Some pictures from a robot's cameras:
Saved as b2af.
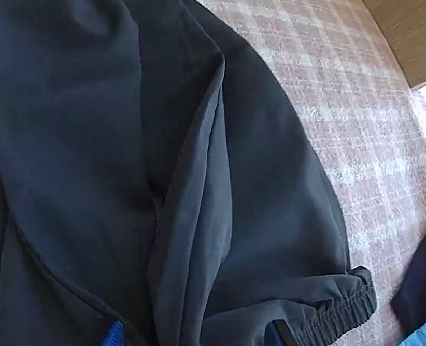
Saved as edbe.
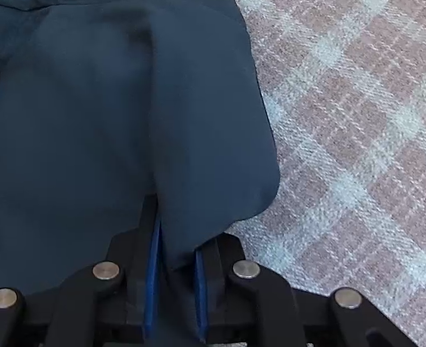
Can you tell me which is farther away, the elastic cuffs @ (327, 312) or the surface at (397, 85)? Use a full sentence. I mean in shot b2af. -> As for the elastic cuffs @ (327, 312) and the surface at (397, 85), the farther away is the surface at (397, 85).
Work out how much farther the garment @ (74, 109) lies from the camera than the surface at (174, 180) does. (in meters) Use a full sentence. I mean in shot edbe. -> From the viewpoint, the garment @ (74, 109) is farther than the surface at (174, 180) by approximately 0.051m.
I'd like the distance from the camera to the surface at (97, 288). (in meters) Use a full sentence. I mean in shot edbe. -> The distance between the lens and the surface at (97, 288) is 0.074m.
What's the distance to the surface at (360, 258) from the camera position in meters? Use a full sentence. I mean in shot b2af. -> The surface at (360, 258) has a depth from the camera of 0.201m.
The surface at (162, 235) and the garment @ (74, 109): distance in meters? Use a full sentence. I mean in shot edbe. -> The 3D distance between the surface at (162, 235) and the garment @ (74, 109) comes to 0.089m.
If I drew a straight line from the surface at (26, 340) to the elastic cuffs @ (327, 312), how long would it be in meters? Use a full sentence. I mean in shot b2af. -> The elastic cuffs @ (327, 312) lies at a distance from the surface at (26, 340) of about 0.170m.
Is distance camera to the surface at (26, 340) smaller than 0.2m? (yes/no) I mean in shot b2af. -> yes
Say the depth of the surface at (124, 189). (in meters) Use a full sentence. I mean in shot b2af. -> The camera is separated from the surface at (124, 189) by 0.162m.
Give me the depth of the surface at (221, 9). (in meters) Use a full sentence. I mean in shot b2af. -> The depth of the surface at (221, 9) is 0.225m.
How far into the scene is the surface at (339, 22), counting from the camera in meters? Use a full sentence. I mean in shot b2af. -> The z-distance from the camera to the surface at (339, 22) is 0.292m.
